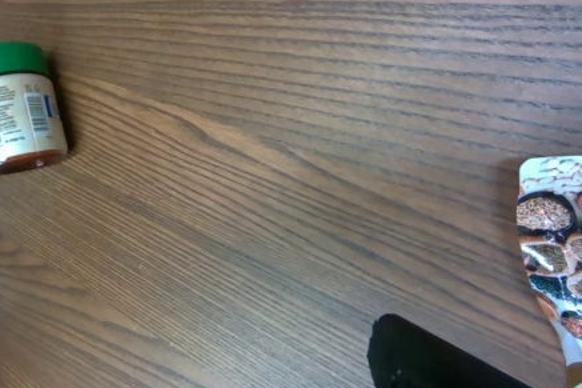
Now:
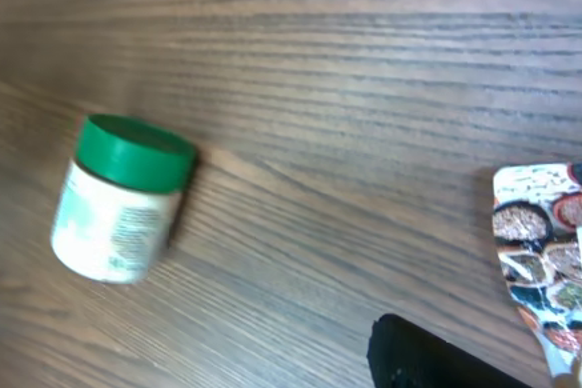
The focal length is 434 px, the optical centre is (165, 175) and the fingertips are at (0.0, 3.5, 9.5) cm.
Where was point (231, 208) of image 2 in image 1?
[251, 192]
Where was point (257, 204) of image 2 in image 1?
[278, 189]
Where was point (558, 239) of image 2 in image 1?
out of view
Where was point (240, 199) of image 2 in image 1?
[261, 183]
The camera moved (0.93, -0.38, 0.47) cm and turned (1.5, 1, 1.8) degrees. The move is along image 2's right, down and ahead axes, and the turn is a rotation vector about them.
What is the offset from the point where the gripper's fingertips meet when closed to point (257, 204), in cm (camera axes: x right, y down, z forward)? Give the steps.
Match in image 1: (278, 189)
Lens distortion: small
With the camera's turn undone = (278, 189) rotated by (-1.5, -1, -1.8) degrees = (271, 197)
Disparity in x = 271 − 257 = 14 px
Pixels from centre = 271 − 165 = 106 px
Depth = (focal length × move right − pixels from centre × move ahead) / disparity = (434 × 0.93 − 106 × 0.47) / 14 = (403.62 − 49.82) / 14 = 353.8 / 14 = 25.3 cm
Right of the camera = (x − centre x) × depth / focal length = (257 − 165) × 25.3 / 434 = 5.4 cm
Down from the camera = (y − centre y) × depth / focal length = (204 − 175) × 25.3 / 434 = 1.7 cm
Offset = (right, down, depth) − fingertips = (5.4, 1.7, 25.3) − (0.0, 3.5, 9.5) = (5.4, -1.8, 15.8) cm
If I closed now, would that point be between the fingertips? no
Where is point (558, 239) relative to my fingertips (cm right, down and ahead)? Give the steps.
Match in image 1: out of view, so can't triangulate
Depth by eye ≈ 16.7 cm
Right of the camera ≈ 15.4 cm
Down from the camera ≈ 2.5 cm
Offset = (right, down, depth) − fingertips = (15.4, 2.5, 16.7) − (0.0, 3.5, 9.5) = (15.4, -1.0, 7.2) cm
If I closed now, would that point be between the fingertips? no
